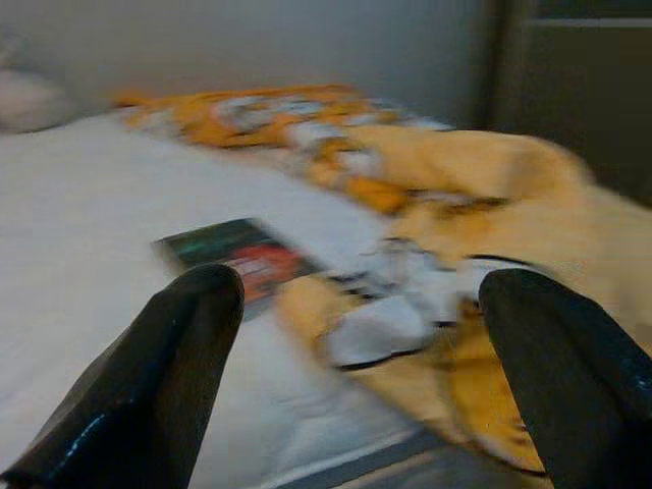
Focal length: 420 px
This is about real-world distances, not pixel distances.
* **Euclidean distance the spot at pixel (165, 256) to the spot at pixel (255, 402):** 25 centimeters.
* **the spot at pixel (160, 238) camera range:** 59 centimeters.
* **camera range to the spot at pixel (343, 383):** 38 centimeters.
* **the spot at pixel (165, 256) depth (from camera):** 53 centimeters.
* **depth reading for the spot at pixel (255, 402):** 37 centimeters.
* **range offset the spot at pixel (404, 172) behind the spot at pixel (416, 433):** 20 centimeters.
